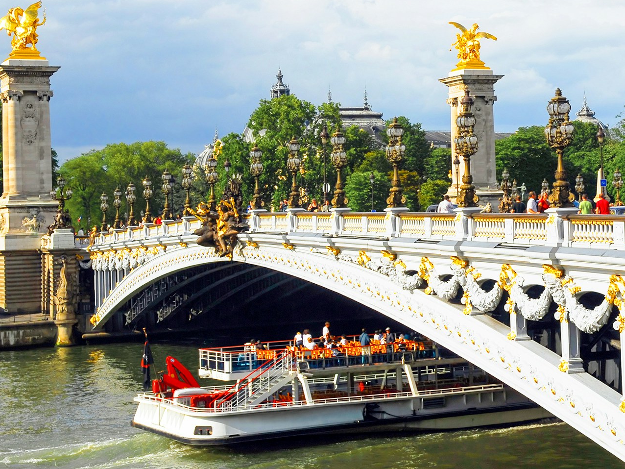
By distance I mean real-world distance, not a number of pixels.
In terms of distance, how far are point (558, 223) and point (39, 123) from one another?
50.0 m

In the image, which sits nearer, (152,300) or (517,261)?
(517,261)

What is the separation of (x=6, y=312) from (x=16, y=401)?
21.5 metres

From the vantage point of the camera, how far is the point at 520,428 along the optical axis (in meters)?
32.0

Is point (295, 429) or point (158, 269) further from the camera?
point (158, 269)

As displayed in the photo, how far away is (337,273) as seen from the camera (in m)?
30.4

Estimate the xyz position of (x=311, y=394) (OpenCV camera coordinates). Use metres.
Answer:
(-0.03, 4.09, 32.66)

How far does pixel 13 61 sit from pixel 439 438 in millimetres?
40071

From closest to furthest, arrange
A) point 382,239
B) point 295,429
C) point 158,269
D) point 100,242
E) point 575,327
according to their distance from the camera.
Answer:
point 575,327
point 382,239
point 295,429
point 158,269
point 100,242

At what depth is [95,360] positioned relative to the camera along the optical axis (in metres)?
50.1

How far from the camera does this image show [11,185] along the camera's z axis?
6500 centimetres

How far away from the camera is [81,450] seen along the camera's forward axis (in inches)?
1265

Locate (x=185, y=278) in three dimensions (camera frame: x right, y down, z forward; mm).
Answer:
(-5163, 1791, 51838)

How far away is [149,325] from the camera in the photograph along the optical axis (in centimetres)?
5722

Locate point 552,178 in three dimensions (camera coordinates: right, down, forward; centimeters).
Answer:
(1348, -317, 7142)

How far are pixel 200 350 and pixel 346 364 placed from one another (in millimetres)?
5405

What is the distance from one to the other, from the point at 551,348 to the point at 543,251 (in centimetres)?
401

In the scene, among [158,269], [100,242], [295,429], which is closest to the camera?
[295,429]

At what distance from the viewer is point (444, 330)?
24526 mm

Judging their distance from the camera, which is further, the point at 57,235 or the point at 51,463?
the point at 57,235

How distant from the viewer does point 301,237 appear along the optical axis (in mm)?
31914

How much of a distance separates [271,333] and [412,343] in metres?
20.6

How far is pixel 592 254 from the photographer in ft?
58.7
